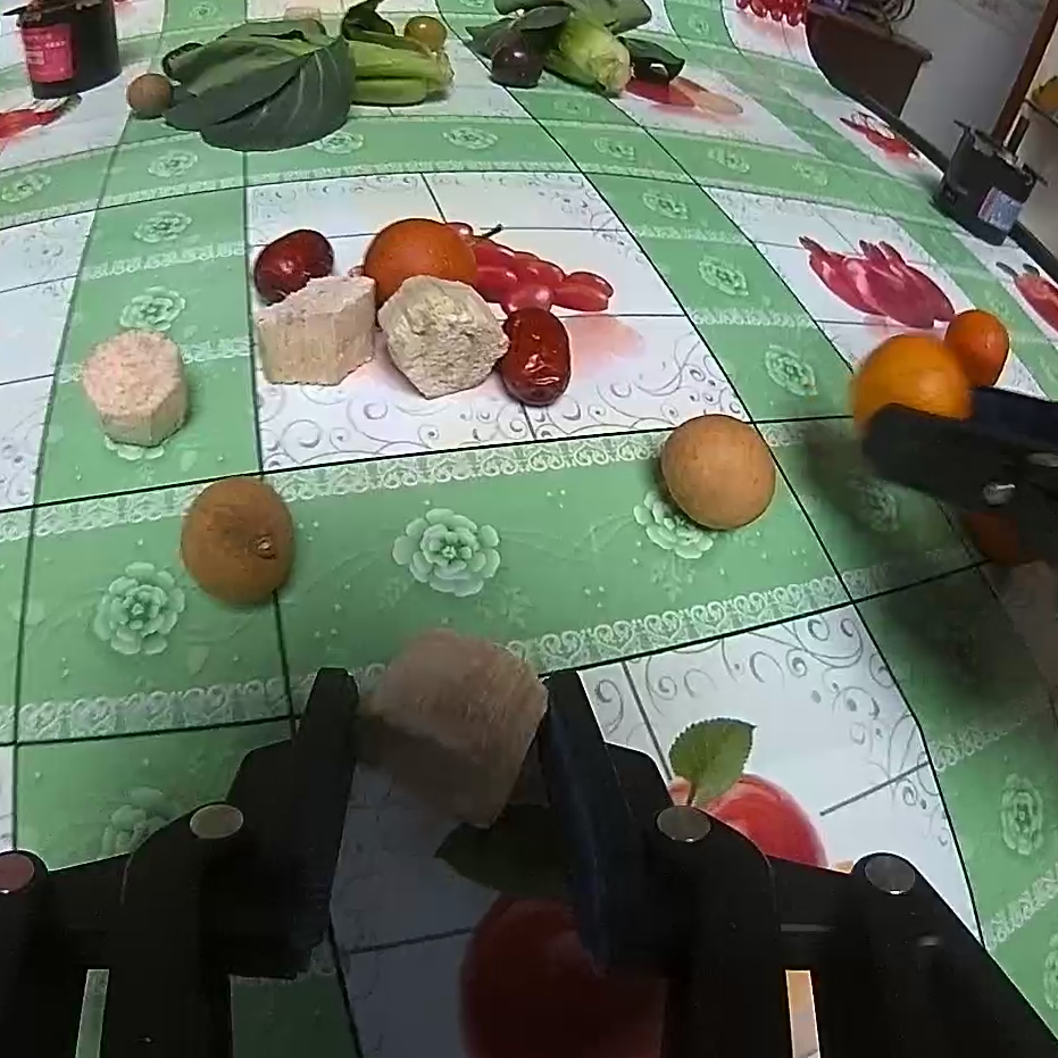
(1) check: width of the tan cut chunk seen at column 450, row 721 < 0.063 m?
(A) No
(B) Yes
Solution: (B) Yes
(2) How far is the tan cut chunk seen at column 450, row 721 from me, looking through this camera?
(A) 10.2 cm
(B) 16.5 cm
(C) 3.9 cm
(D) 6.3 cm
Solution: (A) 10.2 cm
